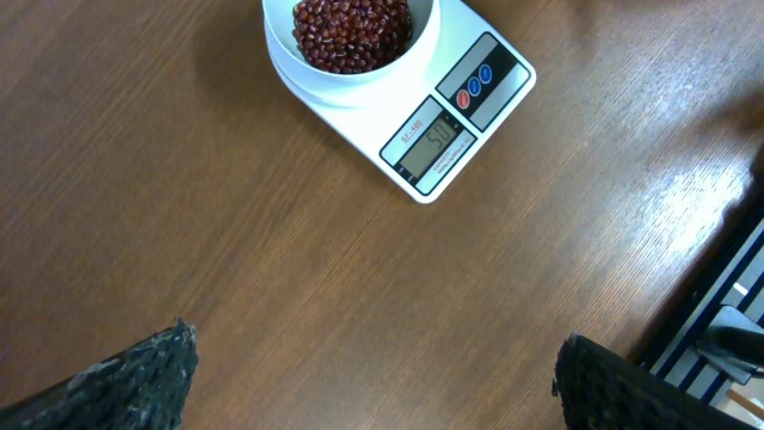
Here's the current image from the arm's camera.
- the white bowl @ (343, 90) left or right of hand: left
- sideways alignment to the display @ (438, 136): 47 mm right
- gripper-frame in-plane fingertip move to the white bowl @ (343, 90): 32 mm left; 26 mm up
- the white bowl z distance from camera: 310 mm
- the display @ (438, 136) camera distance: 329 mm
